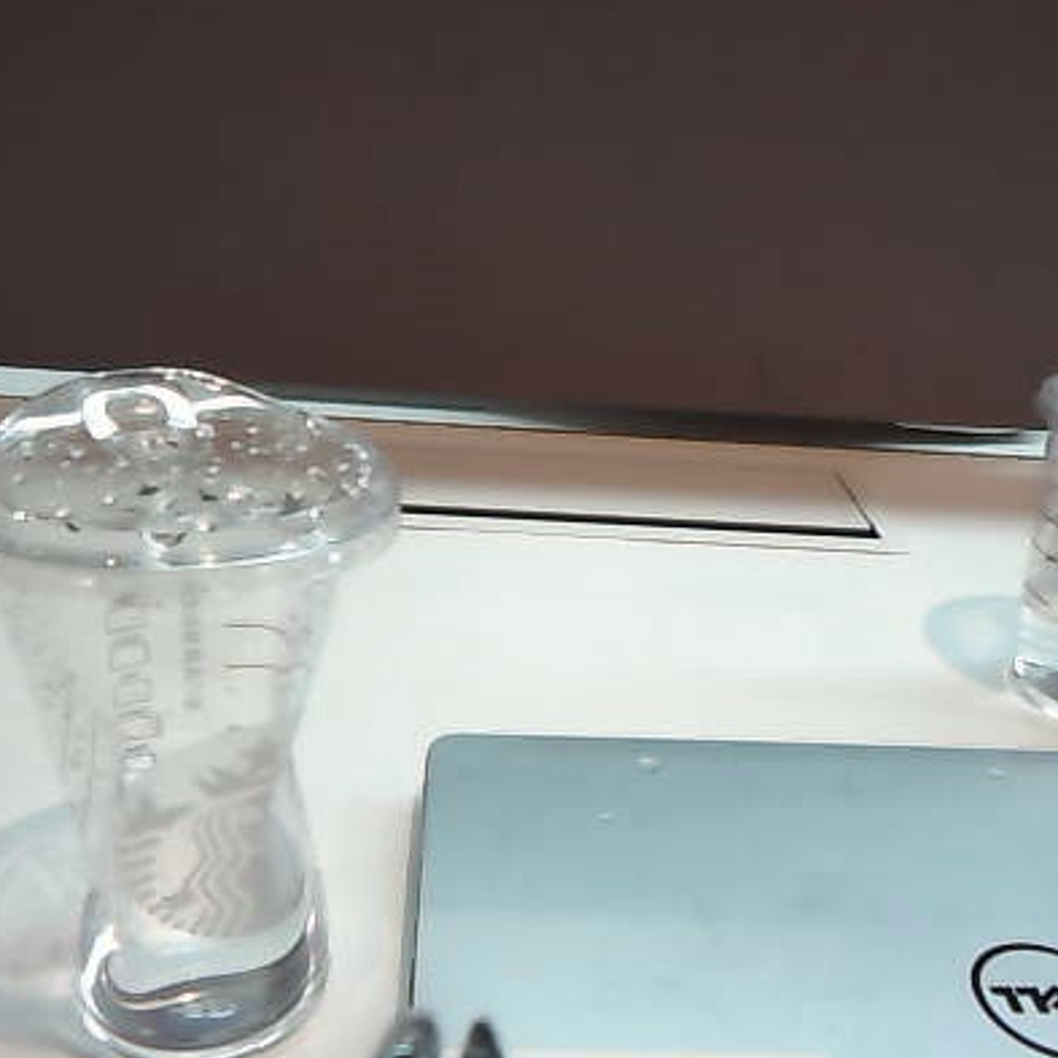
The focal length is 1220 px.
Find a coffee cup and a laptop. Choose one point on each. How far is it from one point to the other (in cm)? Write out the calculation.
Coffee cup: at (179, 730), depth: about 24.3 cm
Laptop: at (897, 975), depth: about 31.9 cm
Difference across the image: about 17.9 cm
Depth difference = 31.9 - 24.3 = 7.6 cm
Distance = sqrt(difference across the image^2 + depth difference^2) = sqrt(17.9^2 + 7.6^2) = 19.4 cm
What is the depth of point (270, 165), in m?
0.66
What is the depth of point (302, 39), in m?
0.63
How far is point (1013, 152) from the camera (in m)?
0.67
